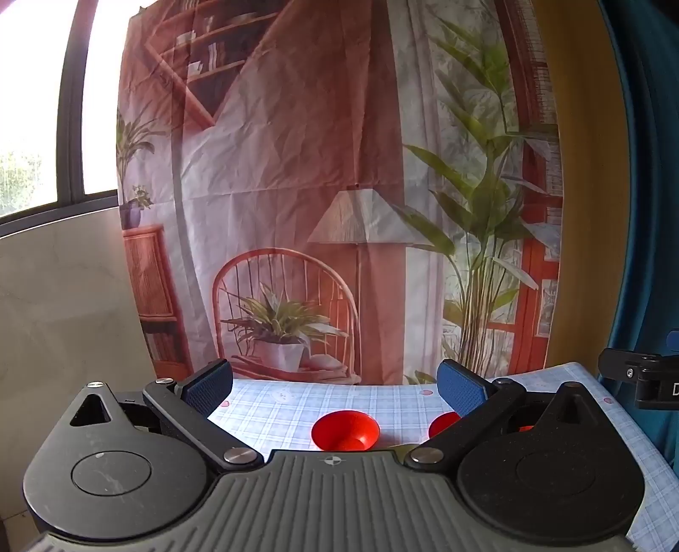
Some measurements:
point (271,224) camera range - 701 millimeters.
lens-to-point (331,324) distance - 758 millimeters.
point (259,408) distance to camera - 626 millimeters.
